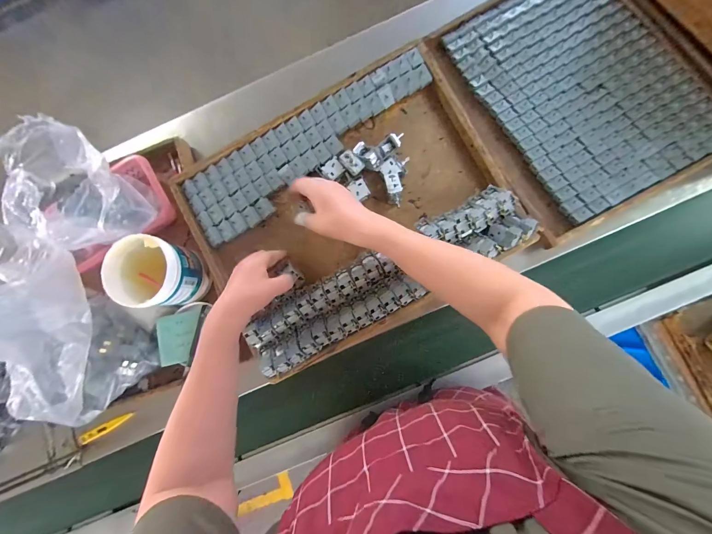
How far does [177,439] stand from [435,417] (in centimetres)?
29.0

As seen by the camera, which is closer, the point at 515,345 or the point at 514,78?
the point at 515,345

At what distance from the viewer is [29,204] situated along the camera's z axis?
1.499 feet

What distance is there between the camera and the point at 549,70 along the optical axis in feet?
1.984

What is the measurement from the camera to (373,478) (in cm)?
26.0

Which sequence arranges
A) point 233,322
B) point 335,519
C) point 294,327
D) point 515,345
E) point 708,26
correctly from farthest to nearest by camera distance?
1. point 708,26
2. point 294,327
3. point 233,322
4. point 515,345
5. point 335,519

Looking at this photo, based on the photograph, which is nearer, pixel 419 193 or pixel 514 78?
pixel 419 193

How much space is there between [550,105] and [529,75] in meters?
0.076

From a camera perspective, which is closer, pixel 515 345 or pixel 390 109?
pixel 515 345

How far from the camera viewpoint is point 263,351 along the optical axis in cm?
51.0

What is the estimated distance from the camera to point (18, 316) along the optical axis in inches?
16.16

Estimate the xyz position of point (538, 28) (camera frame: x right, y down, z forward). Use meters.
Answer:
(0.368, -0.483, 0.614)

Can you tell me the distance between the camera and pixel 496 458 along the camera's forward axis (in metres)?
0.225

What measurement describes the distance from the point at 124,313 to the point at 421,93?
2.322 feet

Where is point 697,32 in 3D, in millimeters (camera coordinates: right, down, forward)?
(638, -437, 567)

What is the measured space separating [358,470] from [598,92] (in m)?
0.764

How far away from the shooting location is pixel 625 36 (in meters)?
0.588

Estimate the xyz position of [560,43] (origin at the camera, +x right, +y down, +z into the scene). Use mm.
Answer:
(411, -450, 610)

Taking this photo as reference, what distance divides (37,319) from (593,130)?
3.214ft

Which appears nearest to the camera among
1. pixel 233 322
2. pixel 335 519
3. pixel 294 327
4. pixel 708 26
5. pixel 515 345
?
pixel 335 519

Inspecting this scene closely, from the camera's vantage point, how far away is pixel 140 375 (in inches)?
22.89

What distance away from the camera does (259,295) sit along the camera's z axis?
1.396 feet

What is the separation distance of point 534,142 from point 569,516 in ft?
1.962
